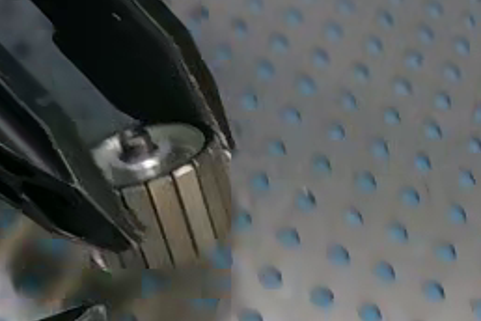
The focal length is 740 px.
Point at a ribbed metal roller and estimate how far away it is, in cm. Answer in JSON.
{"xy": [166, 170], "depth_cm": 16.5}
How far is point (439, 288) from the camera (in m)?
0.213
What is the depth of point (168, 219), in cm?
17.1
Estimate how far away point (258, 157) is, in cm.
23.0
